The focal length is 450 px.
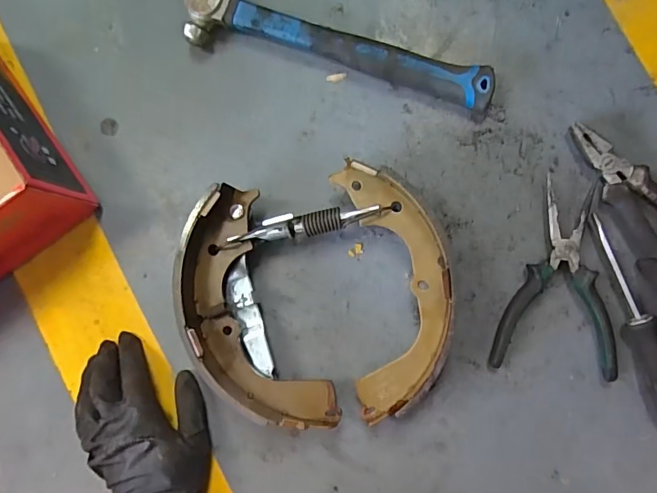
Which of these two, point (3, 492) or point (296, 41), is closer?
point (296, 41)

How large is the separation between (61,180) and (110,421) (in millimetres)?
231

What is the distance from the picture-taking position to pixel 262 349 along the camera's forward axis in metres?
0.442

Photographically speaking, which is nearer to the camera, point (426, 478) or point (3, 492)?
point (426, 478)

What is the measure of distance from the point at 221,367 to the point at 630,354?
0.382 metres

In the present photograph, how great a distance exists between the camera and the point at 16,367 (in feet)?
1.681

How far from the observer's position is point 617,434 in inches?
15.66

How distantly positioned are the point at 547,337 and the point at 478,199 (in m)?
0.149

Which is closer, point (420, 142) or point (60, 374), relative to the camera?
point (420, 142)

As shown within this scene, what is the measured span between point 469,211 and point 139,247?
1.103 feet

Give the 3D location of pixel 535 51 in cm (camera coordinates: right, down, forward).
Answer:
(20.7, -19.4, 43.1)

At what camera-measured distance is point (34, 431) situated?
0.501 m

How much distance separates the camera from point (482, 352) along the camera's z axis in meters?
0.424

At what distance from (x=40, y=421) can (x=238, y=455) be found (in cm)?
20.8

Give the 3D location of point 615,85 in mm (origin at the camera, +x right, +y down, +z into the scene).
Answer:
(282, -159, 415)

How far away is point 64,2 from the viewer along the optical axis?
52.5 cm

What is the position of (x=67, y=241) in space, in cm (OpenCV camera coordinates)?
(-26.2, -0.5, 50.2)

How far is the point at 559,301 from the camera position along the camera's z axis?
1.354ft

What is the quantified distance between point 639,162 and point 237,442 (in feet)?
1.569

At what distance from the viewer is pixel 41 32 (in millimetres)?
527

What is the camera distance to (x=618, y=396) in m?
0.396
